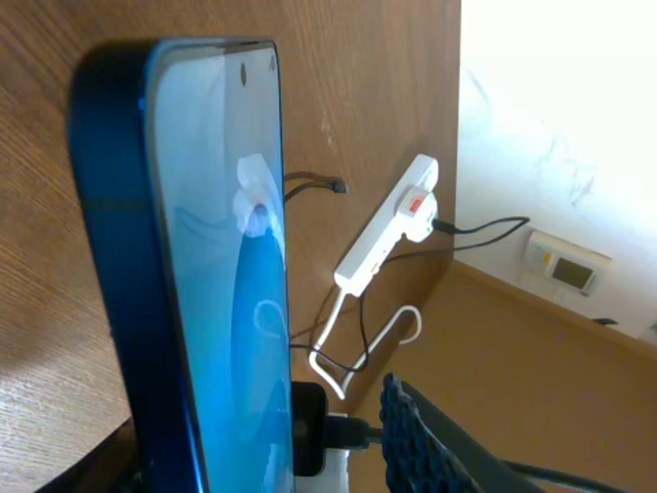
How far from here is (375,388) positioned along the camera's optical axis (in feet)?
3.04

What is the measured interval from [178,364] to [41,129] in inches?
8.08

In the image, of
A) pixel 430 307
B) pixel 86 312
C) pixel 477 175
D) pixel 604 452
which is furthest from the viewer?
pixel 430 307

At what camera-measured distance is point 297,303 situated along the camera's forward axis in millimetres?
498

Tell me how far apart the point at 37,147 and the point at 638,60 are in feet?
1.74

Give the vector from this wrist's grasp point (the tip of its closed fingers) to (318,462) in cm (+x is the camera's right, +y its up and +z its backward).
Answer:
(0.4, -7.0, -11.8)

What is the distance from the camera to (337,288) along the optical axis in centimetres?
57.1

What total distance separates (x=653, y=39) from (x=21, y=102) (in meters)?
0.52

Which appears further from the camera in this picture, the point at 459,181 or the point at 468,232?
the point at 468,232

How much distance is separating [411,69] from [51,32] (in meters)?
0.38

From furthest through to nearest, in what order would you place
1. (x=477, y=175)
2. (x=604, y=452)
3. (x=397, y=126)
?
(x=604, y=452) > (x=477, y=175) > (x=397, y=126)

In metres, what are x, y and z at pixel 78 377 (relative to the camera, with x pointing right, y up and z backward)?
(-0.168, -0.088, -0.284)

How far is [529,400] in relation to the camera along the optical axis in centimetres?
85.9

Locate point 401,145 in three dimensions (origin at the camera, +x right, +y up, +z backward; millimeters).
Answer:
(87, 121, -544)

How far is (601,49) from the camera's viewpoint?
0.47 metres

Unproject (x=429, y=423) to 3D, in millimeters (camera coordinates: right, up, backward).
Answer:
(16, -29, -73)

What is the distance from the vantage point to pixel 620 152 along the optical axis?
0.56 metres

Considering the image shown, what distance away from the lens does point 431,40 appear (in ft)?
1.62

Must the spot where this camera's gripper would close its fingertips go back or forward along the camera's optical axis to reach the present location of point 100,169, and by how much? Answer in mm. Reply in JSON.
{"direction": "back", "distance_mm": 53}

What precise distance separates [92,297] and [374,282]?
46.1 centimetres

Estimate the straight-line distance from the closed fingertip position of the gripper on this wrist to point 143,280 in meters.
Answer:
0.06

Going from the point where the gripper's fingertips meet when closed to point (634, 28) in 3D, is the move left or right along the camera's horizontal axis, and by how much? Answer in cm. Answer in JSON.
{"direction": "right", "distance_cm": 29.4}

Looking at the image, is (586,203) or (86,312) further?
(586,203)

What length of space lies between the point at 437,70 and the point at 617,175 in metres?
0.27

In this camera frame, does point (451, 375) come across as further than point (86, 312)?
Yes

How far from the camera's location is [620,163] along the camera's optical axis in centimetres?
57.0

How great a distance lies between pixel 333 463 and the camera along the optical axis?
8.51 inches
